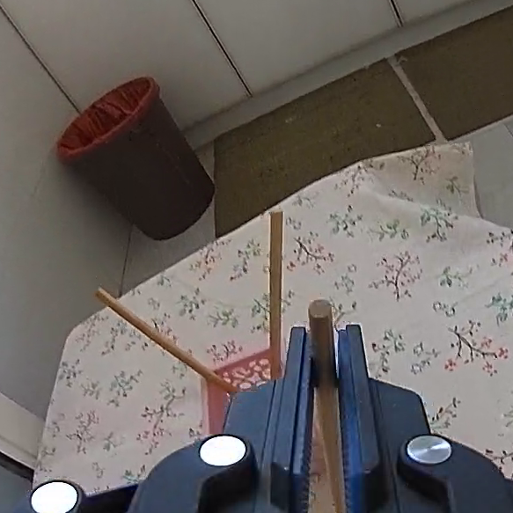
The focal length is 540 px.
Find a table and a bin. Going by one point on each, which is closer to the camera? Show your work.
Table: at (512, 318), depth ~ 44.2 cm
Bin: at (134, 158), depth ~ 104.5 cm
Comparison: 44.2 < 104.5
Answer: table
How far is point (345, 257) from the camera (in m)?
0.569
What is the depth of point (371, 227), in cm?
58.1
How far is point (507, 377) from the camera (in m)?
0.408
